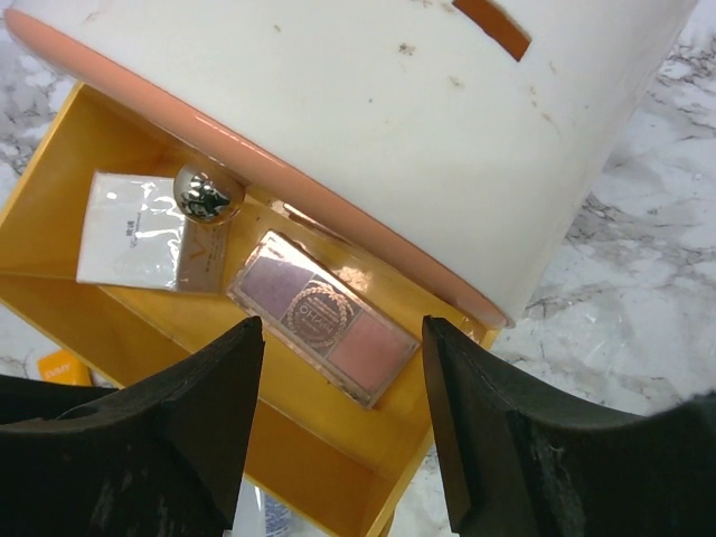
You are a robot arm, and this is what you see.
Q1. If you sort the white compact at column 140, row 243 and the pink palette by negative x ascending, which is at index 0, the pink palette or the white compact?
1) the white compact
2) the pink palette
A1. 2

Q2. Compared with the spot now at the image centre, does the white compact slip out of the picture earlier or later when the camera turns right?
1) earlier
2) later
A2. 1

